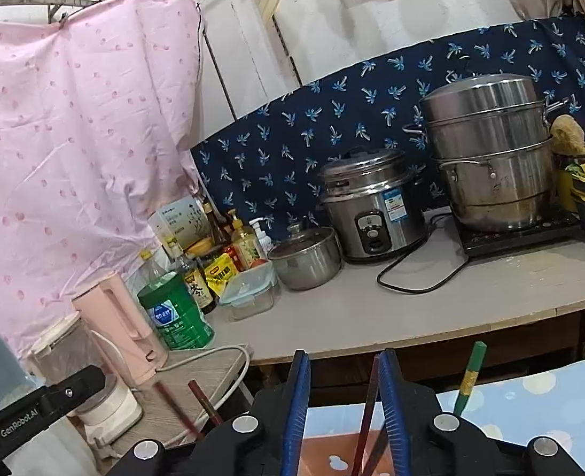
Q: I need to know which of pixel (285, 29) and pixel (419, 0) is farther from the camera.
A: Pixel (285, 29).
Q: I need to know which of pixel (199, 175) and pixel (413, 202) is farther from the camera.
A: Pixel (199, 175).
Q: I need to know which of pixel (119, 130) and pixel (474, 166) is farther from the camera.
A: Pixel (119, 130).
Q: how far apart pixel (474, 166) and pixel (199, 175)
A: 0.983 m.
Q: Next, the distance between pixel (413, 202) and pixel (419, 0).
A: 0.725 m.
